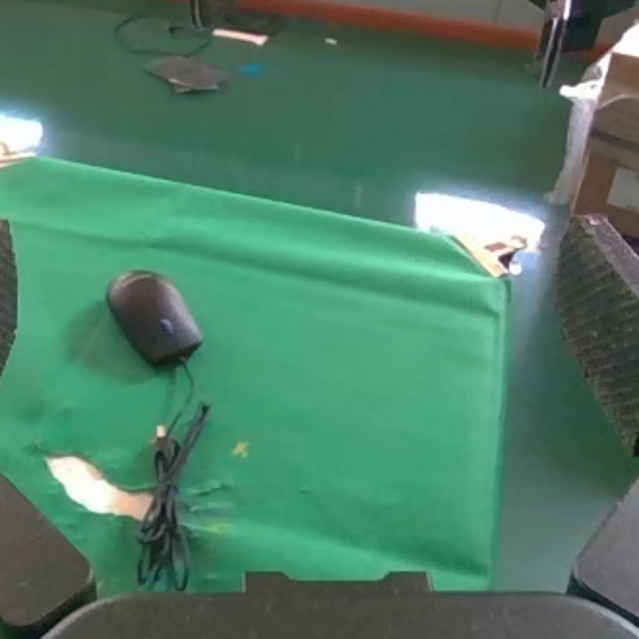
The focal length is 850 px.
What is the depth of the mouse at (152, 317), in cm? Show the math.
Actual size ~ 5.8 cm
Opposite edges: (124, 334), (182, 299)
Apparent size = sqrt((182 - 124)**2 + (334 - 299)**2) = 68 px
Depth = focal length * actual size / apparent size = 850 * 5.8 / 68 = 72.5 cm
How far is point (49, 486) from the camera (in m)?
0.609
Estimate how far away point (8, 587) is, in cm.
7.6
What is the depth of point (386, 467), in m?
0.636
